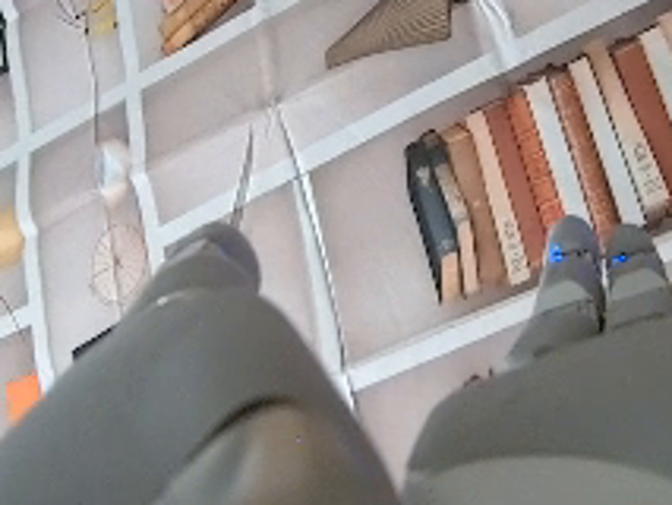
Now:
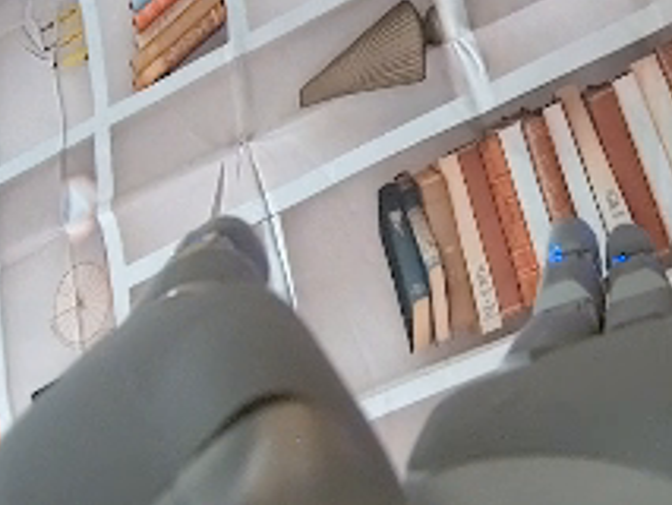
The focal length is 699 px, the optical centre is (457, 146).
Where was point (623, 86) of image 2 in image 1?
[650, 39]
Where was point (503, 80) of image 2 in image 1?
[529, 36]
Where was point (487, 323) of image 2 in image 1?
[515, 276]
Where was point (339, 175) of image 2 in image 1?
[366, 134]
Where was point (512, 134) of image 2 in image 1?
[539, 89]
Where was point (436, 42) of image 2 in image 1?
[462, 0]
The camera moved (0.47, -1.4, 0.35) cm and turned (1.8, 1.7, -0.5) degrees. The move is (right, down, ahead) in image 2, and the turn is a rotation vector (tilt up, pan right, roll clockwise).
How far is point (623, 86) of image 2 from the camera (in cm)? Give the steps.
In image 1: (650, 39)
Lens distortion: small, but non-square pixels can throw off triangulation
Depth ≈ 50.2 cm
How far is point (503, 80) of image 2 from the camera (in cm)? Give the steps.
In image 1: (529, 36)
Lens distortion: small, but non-square pixels can throw off triangulation
Depth ≈ 53.2 cm
